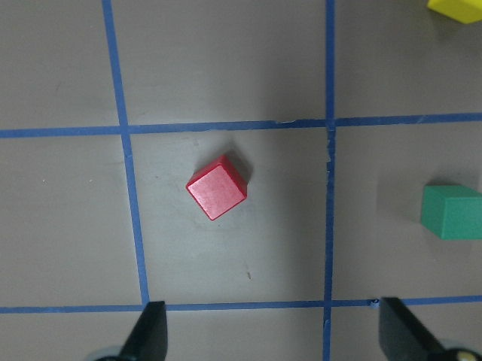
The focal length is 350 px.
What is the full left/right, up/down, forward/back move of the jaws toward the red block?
Left by 4.0 cm, then up by 2.6 cm, then forward by 21.8 cm
